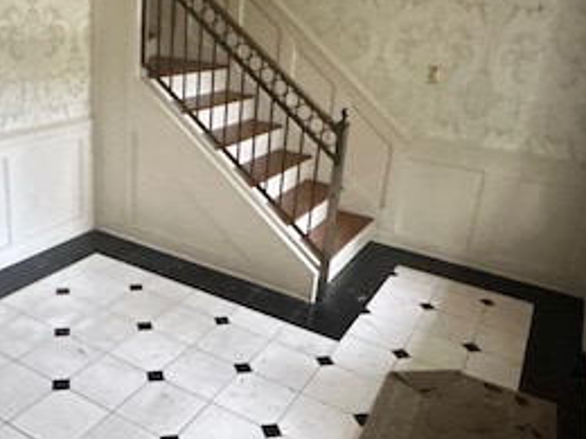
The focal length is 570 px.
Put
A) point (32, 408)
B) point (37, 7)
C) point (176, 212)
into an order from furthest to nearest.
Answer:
point (176, 212)
point (37, 7)
point (32, 408)

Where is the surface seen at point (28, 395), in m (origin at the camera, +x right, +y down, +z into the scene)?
(-1.30, 0.85, 2.64)

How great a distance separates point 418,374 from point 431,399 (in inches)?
8.0

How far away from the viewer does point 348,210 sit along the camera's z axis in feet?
16.1

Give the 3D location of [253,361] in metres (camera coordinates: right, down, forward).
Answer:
(-0.24, 0.78, 3.17)

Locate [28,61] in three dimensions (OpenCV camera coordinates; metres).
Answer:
(-1.70, -1.01, 3.43)

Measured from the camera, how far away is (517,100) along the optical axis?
422 cm

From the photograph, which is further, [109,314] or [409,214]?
[409,214]

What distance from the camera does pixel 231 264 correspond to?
4.03 m

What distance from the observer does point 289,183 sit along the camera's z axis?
4.48 m

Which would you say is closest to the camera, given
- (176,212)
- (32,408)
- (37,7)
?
(32,408)

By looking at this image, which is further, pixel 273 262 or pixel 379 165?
pixel 379 165

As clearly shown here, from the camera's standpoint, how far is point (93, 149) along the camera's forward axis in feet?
13.8

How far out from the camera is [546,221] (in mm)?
4370

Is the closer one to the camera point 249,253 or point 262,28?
point 249,253

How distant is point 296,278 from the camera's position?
12.6ft

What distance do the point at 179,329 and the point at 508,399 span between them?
1.81 metres

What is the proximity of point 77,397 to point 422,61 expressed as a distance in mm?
3293

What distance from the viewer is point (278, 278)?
3897 mm

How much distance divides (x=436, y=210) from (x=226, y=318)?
199 centimetres

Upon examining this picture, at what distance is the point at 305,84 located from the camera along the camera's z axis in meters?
4.74

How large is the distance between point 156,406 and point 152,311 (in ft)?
2.82

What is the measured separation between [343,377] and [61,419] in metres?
1.46
